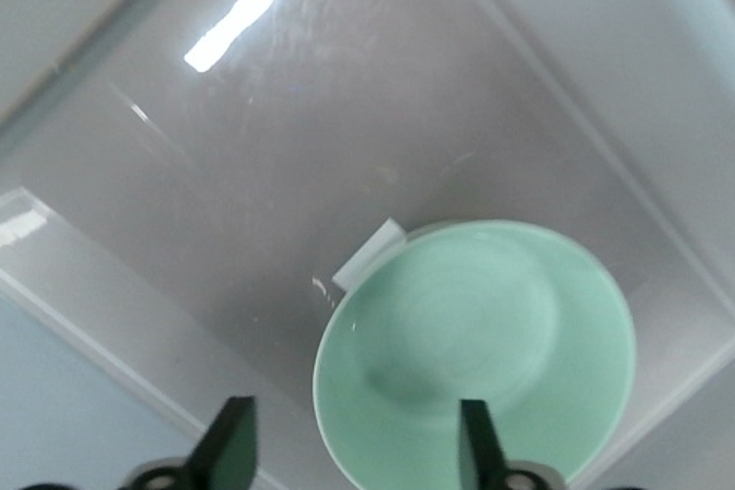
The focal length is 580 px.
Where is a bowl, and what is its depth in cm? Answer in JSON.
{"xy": [477, 358], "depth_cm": 26.3}
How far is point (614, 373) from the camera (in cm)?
23.4
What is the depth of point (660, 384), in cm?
28.4
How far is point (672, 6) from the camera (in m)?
0.22
